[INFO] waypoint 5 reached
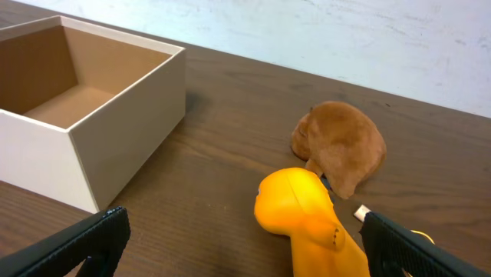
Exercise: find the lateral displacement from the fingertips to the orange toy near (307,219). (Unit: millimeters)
Right: 49 mm.

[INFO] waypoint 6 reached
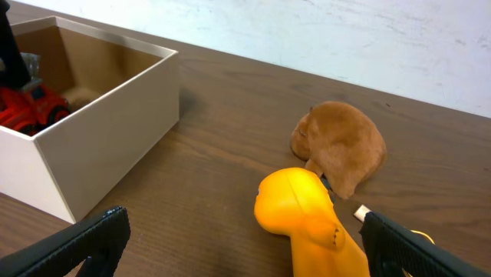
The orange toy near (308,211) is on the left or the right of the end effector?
Right.

